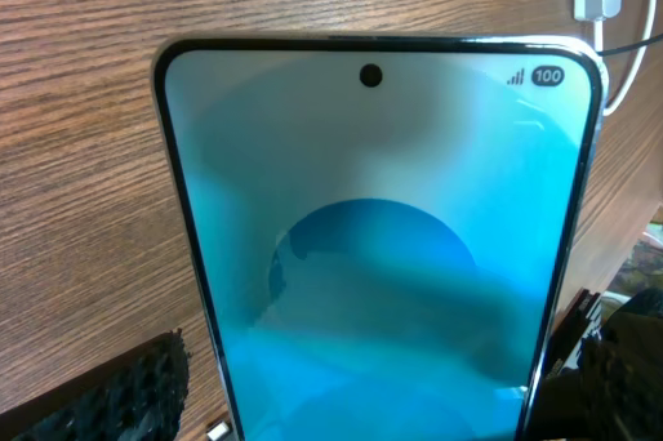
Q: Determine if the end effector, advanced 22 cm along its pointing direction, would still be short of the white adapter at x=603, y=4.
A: yes
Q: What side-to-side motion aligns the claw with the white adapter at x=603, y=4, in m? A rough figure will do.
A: Maybe 0.18 m to the right.
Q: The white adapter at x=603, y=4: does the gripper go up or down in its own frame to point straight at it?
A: Go up.
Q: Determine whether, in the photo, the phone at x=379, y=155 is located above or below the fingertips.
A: In the photo, the phone at x=379, y=155 is above the fingertips.
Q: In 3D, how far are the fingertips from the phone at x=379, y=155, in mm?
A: About 50 mm straight-line.
